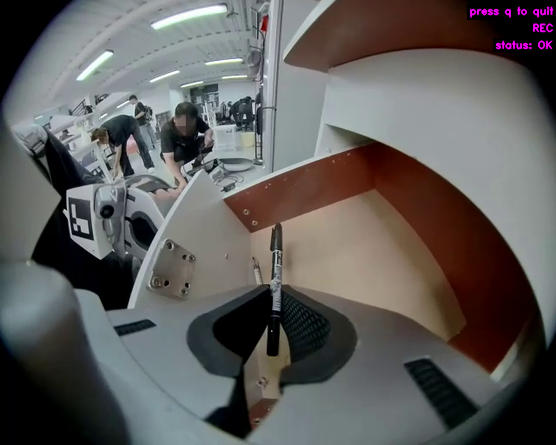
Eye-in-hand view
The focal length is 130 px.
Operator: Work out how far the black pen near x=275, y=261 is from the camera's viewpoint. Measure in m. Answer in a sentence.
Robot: I'd say 0.121 m.
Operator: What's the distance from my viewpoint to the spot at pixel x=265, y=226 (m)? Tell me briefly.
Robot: Somewhere near 0.251 m.
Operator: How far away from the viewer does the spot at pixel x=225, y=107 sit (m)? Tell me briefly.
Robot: Estimated at 3.436 m.
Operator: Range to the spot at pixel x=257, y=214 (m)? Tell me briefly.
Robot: Somewhere near 0.229 m.
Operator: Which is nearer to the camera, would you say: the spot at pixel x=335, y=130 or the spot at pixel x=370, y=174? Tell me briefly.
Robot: Closer: the spot at pixel x=335, y=130
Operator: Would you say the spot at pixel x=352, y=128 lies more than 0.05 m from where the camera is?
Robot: yep
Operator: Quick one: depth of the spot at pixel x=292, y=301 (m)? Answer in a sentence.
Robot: The camera is 0.086 m from the spot at pixel x=292, y=301.
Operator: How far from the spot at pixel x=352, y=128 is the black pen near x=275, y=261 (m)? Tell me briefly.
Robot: 0.160 m or so.
